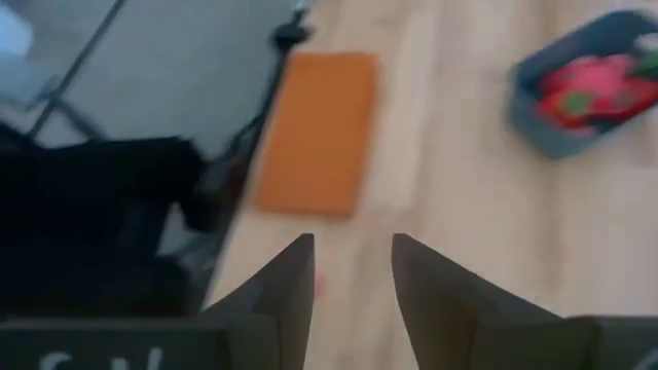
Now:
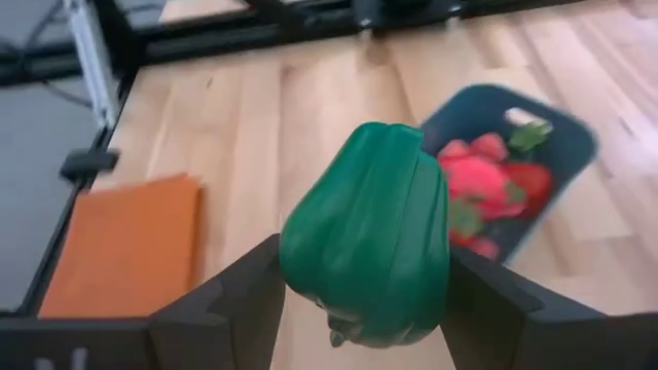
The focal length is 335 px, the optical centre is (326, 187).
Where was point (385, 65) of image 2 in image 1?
out of view
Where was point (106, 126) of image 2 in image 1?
[303, 7]
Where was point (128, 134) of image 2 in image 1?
[320, 15]
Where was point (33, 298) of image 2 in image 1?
[263, 113]
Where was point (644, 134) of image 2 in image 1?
out of view
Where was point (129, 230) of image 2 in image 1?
[328, 81]
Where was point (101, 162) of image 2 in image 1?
[302, 34]
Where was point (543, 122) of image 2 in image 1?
out of view
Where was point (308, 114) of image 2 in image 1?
[465, 20]
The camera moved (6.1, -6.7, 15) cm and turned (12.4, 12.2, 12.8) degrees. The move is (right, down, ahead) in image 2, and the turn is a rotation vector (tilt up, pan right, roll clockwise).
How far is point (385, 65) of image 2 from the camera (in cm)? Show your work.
In image 1: out of view, so can't triangulate
Depth by eye ≈ 39.0 cm
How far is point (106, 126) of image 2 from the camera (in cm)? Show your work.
In image 1: (303, 7)
Lens distortion: small
Without the rotation = (303, 7) rotated by (-12.4, -12.2, -12.8) degrees = (204, 102)
Parallax in x = 204 - 106 = 98 px
Pixels from centre = 204 - 326 = -122 px
Depth = (focal length · move right - pixels from centre · move ahead) / parallax = (335 · 6.1 - (-122) · 15) / 98 = (2043.5 - (-1830)) / 98 = 3873.5 / 98 = 39.5 cm
